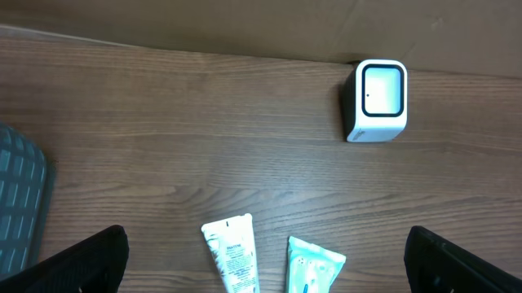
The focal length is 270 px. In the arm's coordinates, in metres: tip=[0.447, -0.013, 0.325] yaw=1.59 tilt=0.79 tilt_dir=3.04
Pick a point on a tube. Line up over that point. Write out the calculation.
Tube: at (229, 232)
Spot straight below the gripper: (233, 237)
Offset right in the image ≈ -0.006 m
Offset up in the image ≈ 0.007 m
Image right, in the arm's axes = (cos(yaw), sin(yaw)) = (cos(1.59), sin(1.59)) = (-0.019, 1.000)
Image up, in the arm's axes = (-sin(yaw), cos(yaw)) = (-1.000, -0.019)
Move = offset right · image right + offset up · image up = -0.006 · (-0.019, 1.000) + 0.007 · (-1.000, -0.019) = (-0.007, -0.006) m
Goal = tip + move = (0.447, -0.013) + (-0.007, -0.006) = (0.440, -0.019) m
Length of the move = √((-0.007)² + (-0.006)²) = 0.009 m
Lined up already (within 0.02 m)? 0.009 < 0.02, so yes
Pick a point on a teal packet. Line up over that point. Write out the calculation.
Teal packet: at (316, 264)
Spot straight below the gripper: (233, 237)
Offset right in the image ≈ 0.122 m
Offset up in the image ≈ -0.036 m
Image right, in the arm's axes = (cos(yaw), sin(yaw)) = (cos(1.59), sin(1.59)) = (-0.019, 1.000)
Image up, in the arm's axes = (-sin(yaw), cos(yaw)) = (-1.000, -0.019)
Move = offset right · image right + offset up · image up = 0.122 · (-0.019, 1.000) + (-0.036) · (-1.000, -0.019) = (0.034, 0.123) m
Goal = tip + move = (0.447, -0.013) + (0.034, 0.123) = (0.481, 0.110) m
Length of the move = √(0.034² + 0.123²) = 0.128 m
Lined up already (within 0.02 m)? 0.128 ≥ 0.02, so no
